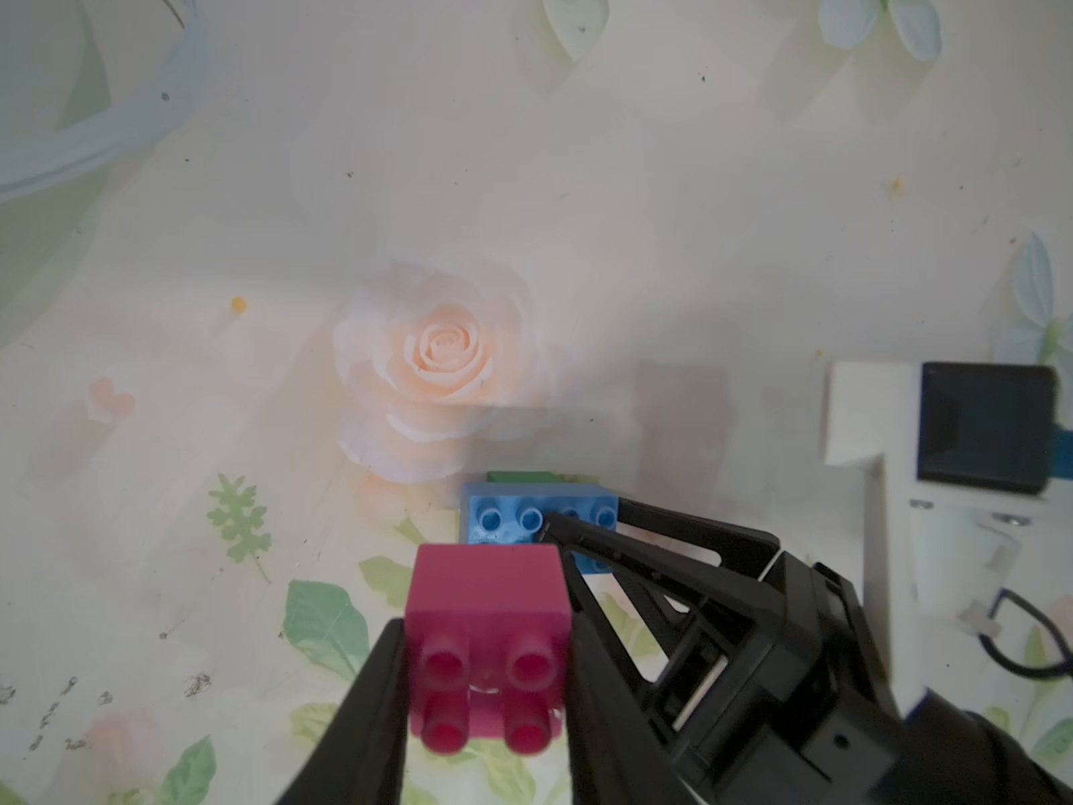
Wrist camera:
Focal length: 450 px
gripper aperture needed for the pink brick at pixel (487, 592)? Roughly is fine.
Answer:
3 centimetres
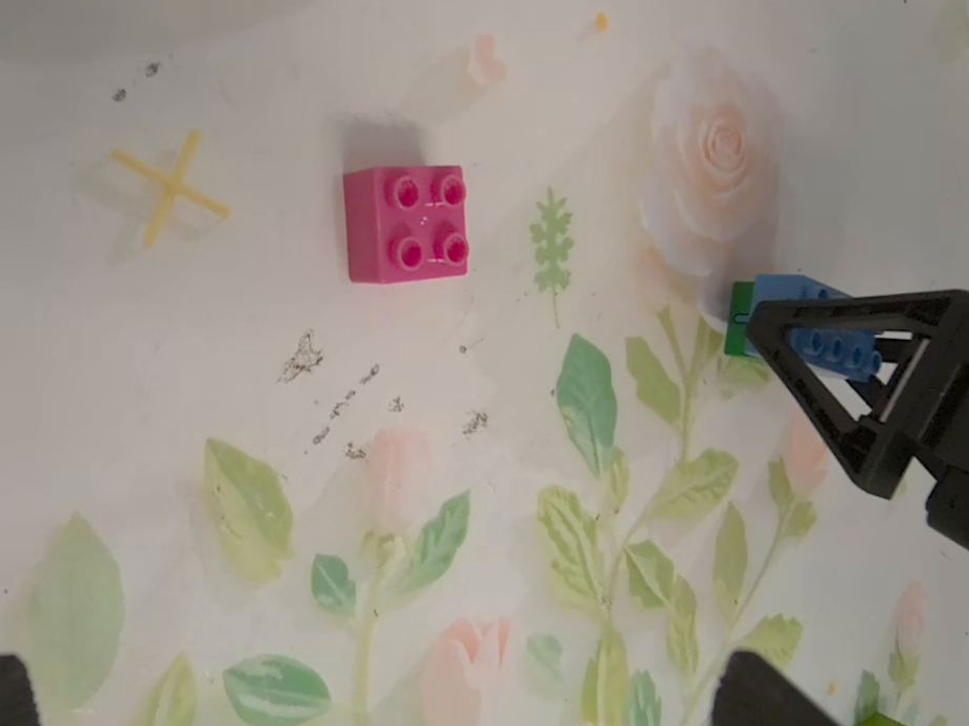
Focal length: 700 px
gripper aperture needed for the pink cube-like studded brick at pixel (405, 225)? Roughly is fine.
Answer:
4 centimetres
